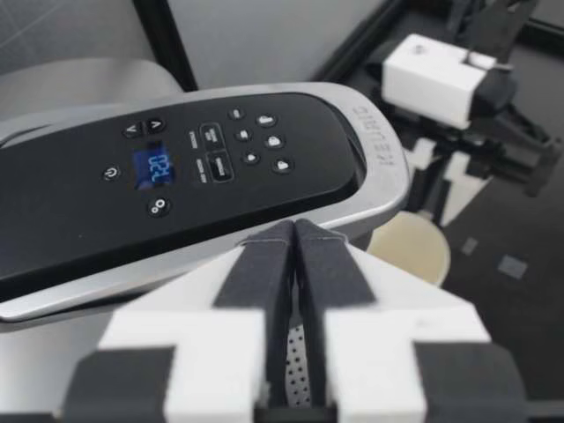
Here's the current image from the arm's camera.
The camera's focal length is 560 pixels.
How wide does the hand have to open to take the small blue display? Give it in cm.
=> 1.7 cm.
